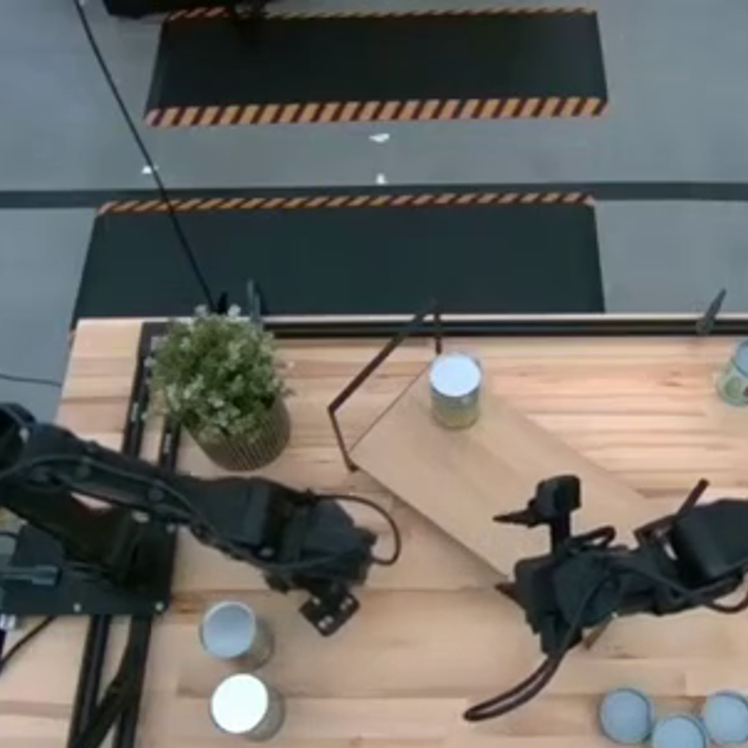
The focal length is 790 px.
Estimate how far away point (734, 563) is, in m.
0.68
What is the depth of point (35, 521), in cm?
80.0
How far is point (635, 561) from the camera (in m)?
0.68
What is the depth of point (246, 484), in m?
0.74
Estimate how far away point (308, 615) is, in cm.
87.6
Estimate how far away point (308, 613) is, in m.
0.88
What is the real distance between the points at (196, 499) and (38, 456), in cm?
13.3
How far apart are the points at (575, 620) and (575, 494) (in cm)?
13.3
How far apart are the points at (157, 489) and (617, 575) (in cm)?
41.0
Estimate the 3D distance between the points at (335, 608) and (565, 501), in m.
0.29
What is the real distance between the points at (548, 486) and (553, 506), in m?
0.02
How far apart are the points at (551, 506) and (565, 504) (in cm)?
1.8
